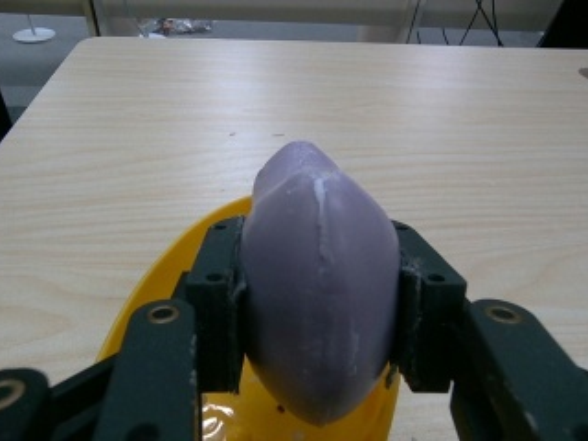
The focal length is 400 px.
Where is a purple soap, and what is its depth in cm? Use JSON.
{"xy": [320, 252], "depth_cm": 7.1}
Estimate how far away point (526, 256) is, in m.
0.218
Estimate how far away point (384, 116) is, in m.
0.329
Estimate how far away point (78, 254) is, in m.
0.195
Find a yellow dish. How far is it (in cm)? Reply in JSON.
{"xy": [245, 418], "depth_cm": 14.0}
